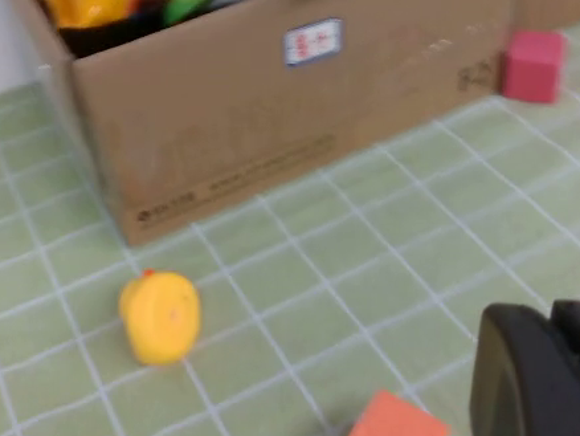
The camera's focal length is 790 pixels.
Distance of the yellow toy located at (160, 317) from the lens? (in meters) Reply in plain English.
The z-distance from the camera to the yellow toy located at (160, 317) is 0.435 meters.

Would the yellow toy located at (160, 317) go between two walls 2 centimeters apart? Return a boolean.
False

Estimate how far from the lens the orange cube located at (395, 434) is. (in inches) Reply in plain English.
In camera coordinates, the orange cube located at (395, 434) has a depth of 14.7 inches.

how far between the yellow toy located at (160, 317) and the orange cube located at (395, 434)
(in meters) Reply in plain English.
Straight-line distance, the yellow toy located at (160, 317) to the orange cube located at (395, 434): 0.137 meters.

